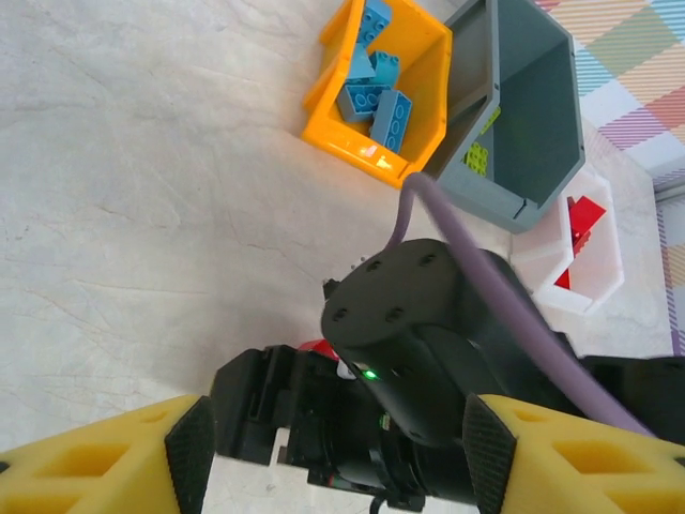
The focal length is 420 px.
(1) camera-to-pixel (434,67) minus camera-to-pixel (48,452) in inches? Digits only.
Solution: 15
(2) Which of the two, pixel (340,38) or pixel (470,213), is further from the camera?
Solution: pixel (470,213)
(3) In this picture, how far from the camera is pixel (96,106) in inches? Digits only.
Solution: 12
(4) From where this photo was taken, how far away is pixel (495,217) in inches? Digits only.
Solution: 19
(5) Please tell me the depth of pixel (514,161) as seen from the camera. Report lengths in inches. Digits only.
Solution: 21
